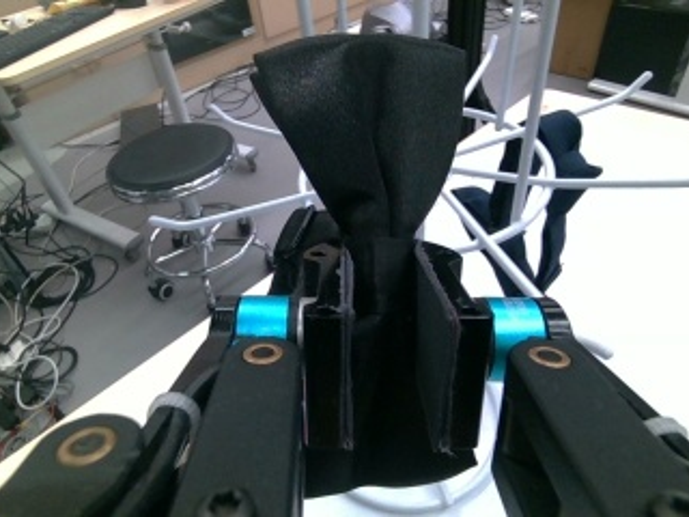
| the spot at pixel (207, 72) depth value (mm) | 2599 |
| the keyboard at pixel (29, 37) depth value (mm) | 1162 |
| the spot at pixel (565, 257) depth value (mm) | 431 |
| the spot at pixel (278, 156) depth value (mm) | 1936 |
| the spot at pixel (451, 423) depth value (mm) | 77 |
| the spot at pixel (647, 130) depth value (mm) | 578 |
